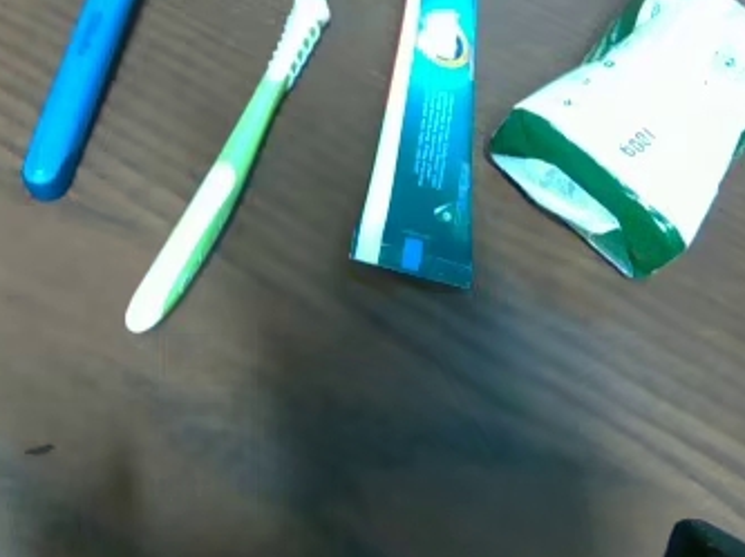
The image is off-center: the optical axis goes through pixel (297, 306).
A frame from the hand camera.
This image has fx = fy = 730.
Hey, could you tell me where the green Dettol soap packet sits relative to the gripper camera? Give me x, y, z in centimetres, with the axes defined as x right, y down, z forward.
(8.1, -4.0, 18.3)
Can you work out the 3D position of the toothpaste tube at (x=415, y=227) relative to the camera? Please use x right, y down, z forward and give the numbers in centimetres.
(3.1, -2.1, 19.1)
